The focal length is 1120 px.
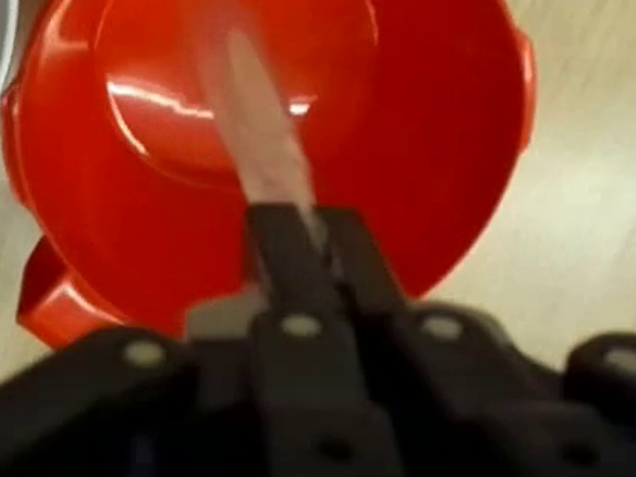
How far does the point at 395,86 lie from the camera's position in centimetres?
35.0

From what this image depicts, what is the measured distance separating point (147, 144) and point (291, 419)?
0.851 feet

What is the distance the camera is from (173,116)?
1.157 ft

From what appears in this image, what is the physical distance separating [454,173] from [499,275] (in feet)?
0.344

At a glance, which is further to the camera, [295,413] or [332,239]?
[332,239]

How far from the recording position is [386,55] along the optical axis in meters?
0.352

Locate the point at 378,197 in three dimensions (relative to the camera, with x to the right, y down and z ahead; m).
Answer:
(0.017, -0.013, 0.351)

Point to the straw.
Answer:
(263, 130)

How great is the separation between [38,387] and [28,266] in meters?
0.271

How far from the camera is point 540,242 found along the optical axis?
426 mm

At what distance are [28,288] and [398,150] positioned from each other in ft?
0.414

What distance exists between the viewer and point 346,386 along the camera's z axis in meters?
0.117

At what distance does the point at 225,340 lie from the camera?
136mm

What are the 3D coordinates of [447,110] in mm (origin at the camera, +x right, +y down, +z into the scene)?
(36, -37, 335)

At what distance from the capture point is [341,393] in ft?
0.370

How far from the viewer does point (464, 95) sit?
1.082 feet

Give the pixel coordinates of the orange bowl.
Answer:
[431,29]
